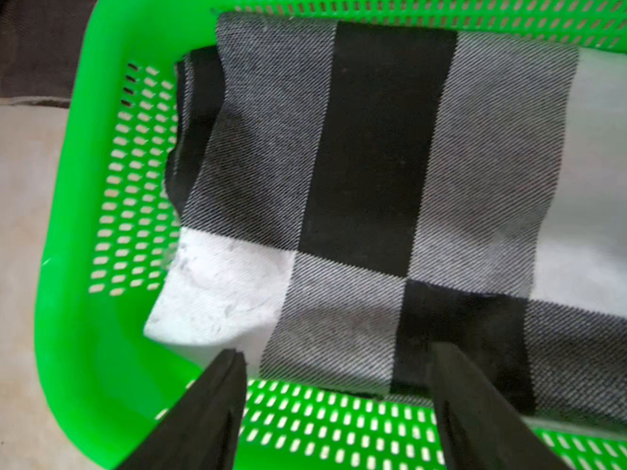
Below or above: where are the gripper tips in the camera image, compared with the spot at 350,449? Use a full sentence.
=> In the camera image, the gripper tips are above the spot at 350,449.
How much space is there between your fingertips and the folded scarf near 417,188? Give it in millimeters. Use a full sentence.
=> The distance separating the folded scarf near 417,188 from the fingertips is 137 millimeters.
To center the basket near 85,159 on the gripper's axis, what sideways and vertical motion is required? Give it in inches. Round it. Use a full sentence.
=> The in-plane displacement from the gripper axis to the basket near 85,159 amounts to 6 inches left and 1 inch up.
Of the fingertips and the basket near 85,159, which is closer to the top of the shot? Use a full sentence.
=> The basket near 85,159 is nearer the top of the shot than the fingertips.
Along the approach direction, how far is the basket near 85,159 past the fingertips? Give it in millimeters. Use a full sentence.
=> Along the gripper's pointing direction, the basket near 85,159 lies ahead of the fingertips by 104 millimeters.
